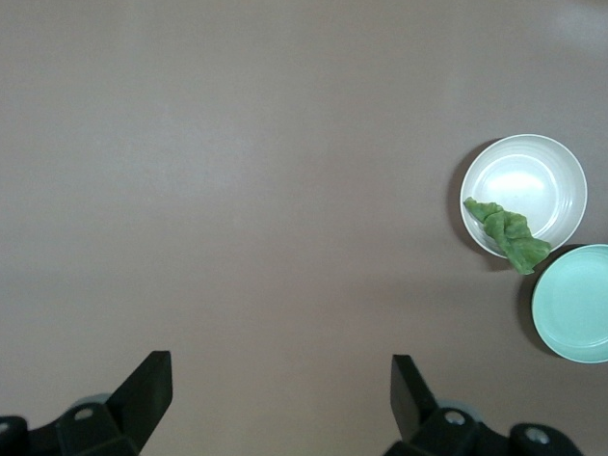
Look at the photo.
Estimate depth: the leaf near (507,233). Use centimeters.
59.5 centimeters
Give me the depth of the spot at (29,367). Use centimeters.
65.1 centimeters
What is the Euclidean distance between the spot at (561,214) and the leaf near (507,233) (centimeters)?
9.9 centimeters
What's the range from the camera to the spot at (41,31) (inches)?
23.4 inches
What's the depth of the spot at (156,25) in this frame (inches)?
23.3 inches
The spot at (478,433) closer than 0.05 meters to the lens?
no
